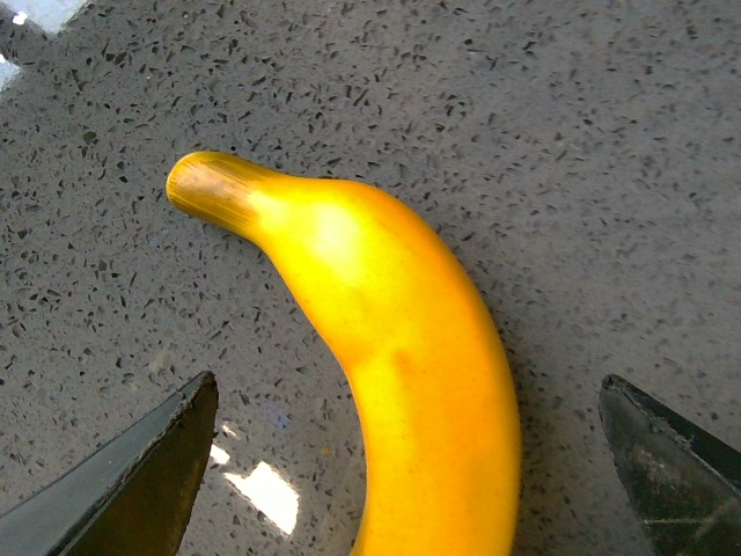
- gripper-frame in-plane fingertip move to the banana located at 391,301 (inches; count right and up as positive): [-0.1, 0.8]
